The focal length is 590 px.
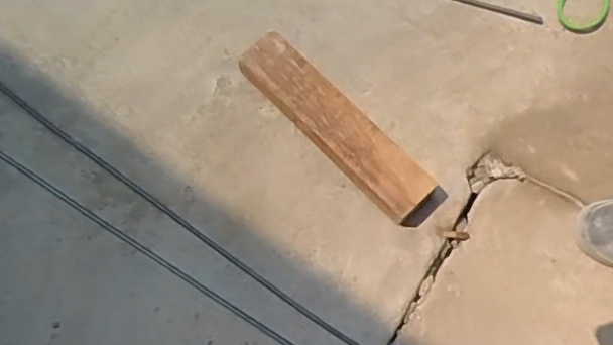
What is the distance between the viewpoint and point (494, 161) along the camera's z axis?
0.901 m

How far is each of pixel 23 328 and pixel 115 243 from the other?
167 mm

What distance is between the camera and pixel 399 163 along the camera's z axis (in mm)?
842

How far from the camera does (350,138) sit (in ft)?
2.795

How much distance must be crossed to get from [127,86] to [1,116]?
198 millimetres

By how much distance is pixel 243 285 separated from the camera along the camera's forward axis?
33.06 inches

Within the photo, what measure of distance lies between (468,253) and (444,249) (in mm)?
35

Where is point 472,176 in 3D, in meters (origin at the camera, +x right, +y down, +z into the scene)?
(0.254, 0.005, 0.899)

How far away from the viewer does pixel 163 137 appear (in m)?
0.919

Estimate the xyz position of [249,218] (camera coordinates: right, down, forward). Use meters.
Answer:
(-0.085, 0.069, 0.879)

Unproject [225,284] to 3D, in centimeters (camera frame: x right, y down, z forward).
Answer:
(-11.6, 16.1, 84.0)

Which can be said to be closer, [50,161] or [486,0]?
[50,161]

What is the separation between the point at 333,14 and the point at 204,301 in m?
0.509

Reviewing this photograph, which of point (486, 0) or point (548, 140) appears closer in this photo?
point (548, 140)

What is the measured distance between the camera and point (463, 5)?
99.3cm

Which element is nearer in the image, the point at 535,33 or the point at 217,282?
the point at 217,282

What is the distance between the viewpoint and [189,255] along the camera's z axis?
33.53 inches

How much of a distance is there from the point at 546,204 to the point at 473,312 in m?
0.198

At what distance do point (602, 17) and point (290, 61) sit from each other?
527 mm

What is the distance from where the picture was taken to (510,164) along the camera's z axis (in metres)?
0.899

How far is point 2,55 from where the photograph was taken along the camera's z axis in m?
0.961
